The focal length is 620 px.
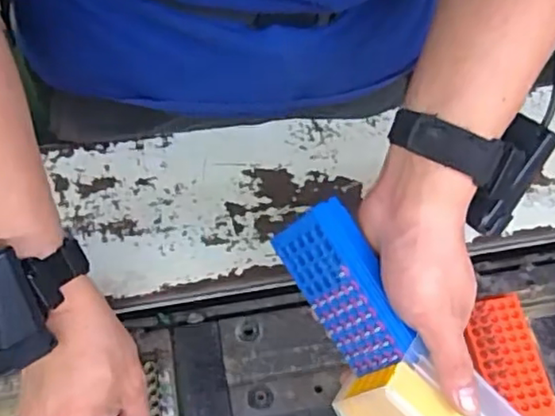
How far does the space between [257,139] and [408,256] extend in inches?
10.41

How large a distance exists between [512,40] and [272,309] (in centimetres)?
30.8

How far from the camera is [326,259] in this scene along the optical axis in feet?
1.25

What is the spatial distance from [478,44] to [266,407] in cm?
32.6

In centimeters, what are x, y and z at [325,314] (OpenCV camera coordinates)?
(3.1, 7.0, 40.2)

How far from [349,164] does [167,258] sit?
0.18 m

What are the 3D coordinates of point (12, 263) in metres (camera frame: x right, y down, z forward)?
(-0.155, 0.034, 0.371)

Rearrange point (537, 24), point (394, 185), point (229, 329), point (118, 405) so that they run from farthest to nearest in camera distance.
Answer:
point (229, 329), point (118, 405), point (394, 185), point (537, 24)

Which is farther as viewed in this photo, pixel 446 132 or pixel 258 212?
pixel 258 212

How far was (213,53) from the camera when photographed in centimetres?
41.9

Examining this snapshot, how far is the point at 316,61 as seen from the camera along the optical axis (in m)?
0.44

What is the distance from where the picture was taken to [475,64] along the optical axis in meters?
0.34

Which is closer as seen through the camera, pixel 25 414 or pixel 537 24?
pixel 537 24

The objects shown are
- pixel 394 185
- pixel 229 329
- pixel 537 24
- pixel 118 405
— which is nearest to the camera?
pixel 537 24

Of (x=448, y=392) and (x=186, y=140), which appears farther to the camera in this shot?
(x=186, y=140)

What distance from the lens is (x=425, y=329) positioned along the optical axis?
14.09 inches

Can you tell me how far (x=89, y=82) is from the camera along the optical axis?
489mm

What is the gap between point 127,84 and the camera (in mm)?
471

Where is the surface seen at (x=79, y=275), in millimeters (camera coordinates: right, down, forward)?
(-132, 46, 421)

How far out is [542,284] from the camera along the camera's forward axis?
0.57 m

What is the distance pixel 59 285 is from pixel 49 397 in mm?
72

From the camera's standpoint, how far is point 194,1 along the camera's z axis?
38.0cm

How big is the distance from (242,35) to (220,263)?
0.19 m
